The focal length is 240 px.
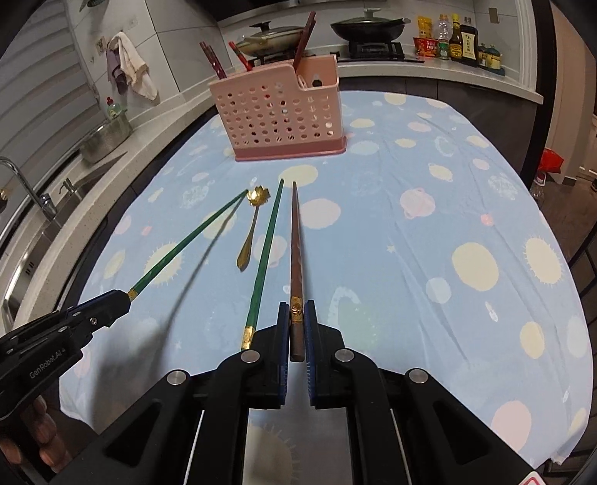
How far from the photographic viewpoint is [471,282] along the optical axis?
0.17 meters

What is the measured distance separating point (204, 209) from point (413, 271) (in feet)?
0.87

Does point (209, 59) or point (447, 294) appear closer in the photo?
point (447, 294)

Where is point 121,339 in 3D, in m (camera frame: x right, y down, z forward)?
(-0.198, 0.106, 0.196)

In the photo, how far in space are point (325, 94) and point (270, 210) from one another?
17.1 centimetres

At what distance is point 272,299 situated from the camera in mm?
199

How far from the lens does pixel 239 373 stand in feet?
0.21

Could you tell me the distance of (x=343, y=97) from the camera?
478mm

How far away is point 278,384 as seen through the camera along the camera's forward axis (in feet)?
0.21

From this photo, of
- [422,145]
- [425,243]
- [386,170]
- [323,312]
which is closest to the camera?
[323,312]

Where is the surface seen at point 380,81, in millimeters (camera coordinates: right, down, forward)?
(273, -538, 629)

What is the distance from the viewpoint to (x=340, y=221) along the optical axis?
24.2cm

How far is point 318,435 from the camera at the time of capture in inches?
4.73

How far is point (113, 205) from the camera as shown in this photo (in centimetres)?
38.4

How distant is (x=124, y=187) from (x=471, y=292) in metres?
0.60

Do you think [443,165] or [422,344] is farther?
[443,165]

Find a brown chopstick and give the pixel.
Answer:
(295, 247)

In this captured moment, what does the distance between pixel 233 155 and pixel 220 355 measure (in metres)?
0.34
